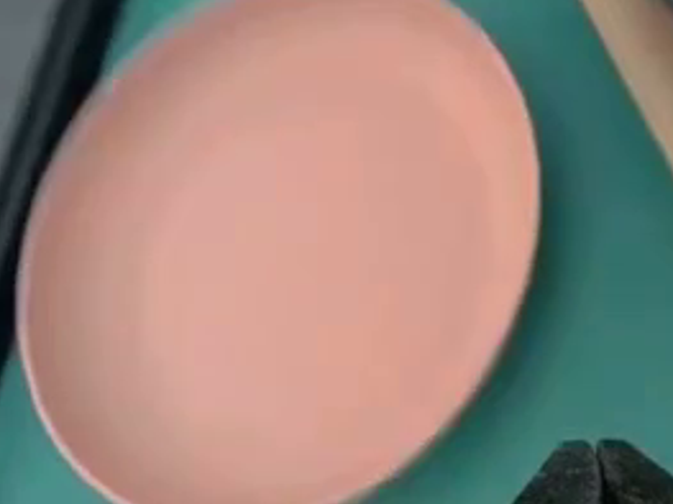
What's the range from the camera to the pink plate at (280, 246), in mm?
305
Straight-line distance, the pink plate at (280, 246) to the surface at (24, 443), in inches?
4.8
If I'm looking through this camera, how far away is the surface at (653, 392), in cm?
22.1
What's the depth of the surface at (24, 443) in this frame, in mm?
332
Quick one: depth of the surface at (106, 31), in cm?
39.0
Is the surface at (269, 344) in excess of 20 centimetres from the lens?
Yes.
